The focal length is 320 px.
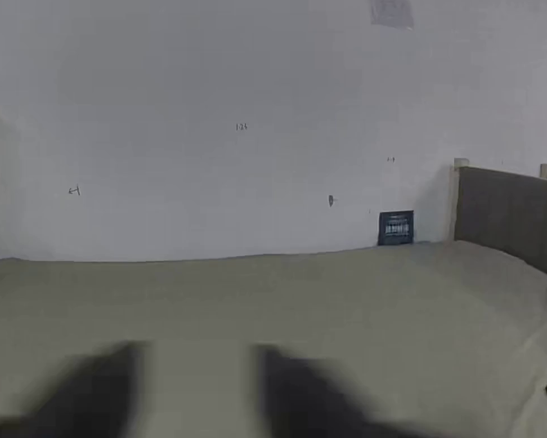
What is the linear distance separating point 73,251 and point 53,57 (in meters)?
0.776

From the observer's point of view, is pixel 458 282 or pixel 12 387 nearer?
pixel 12 387

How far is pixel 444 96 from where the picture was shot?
125.2cm

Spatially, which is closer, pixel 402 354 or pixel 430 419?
pixel 430 419

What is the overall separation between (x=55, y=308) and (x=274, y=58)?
1.087 m

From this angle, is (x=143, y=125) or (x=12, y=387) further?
(x=143, y=125)

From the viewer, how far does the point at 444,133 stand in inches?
50.65

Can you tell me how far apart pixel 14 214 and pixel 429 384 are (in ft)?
4.736

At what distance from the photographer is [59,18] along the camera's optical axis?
860 millimetres

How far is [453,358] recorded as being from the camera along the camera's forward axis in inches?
21.26

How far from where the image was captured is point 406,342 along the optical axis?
1.998ft

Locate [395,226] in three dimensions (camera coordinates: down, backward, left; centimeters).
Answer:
(3.0, -132.5, -52.5)

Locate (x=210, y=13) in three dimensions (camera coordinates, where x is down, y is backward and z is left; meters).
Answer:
(-0.749, -0.993, 0.195)

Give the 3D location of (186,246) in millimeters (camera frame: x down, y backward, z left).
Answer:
(104, -1162, 323)

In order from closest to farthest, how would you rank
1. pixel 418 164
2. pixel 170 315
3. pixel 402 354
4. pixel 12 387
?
pixel 12 387, pixel 402 354, pixel 170 315, pixel 418 164

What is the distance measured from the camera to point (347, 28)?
110.9 cm

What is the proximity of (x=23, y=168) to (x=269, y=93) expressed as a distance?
0.994m

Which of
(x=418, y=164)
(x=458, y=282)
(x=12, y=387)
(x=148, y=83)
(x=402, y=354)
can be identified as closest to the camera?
(x=12, y=387)

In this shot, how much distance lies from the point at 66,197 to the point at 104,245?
241 mm

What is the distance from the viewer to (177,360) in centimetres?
53.7

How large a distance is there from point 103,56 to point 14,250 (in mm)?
884

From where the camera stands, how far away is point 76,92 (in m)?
0.950

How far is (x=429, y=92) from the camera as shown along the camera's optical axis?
1.235 metres
